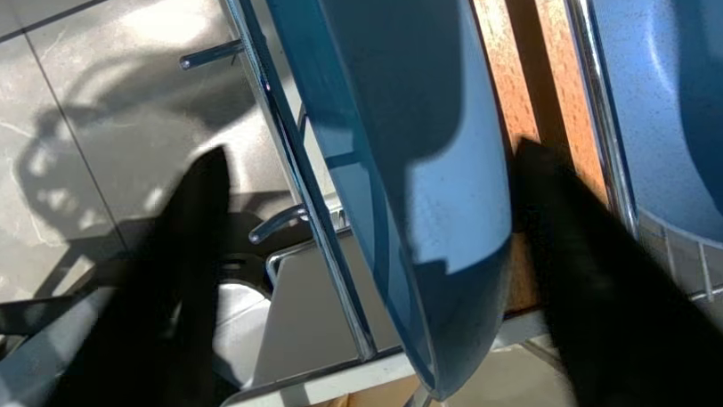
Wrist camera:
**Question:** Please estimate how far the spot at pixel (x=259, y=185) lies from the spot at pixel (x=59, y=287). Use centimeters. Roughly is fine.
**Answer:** 34

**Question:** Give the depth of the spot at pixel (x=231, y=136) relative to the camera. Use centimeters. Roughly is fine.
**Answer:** 75

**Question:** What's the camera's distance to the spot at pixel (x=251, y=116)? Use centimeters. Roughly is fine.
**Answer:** 75

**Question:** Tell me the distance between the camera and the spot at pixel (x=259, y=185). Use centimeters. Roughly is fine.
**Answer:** 77

